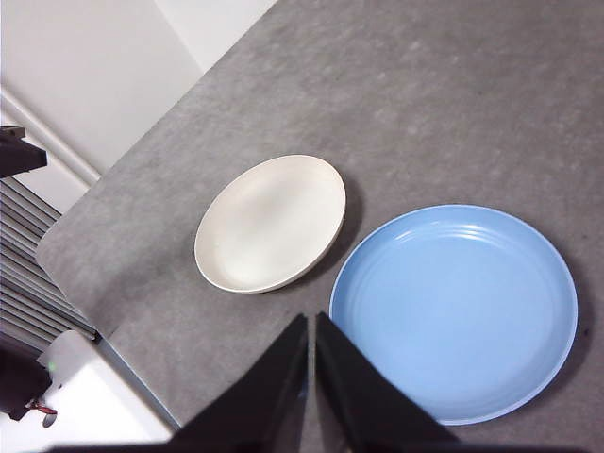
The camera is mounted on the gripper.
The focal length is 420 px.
State how much farther from the camera the spot at (46, 18) is than the spot at (494, 92).
Answer:
67.1 cm.
Would you say the spot at (42, 216) lies more than 200 cm from where the camera is?
Answer:
No.
Tell me the distance from the viewpoint to the spot at (339, 68).
Answer:
67.4 cm.
Find the distance between the spot at (127, 48) and the camera.
Answer:
135.4 cm.
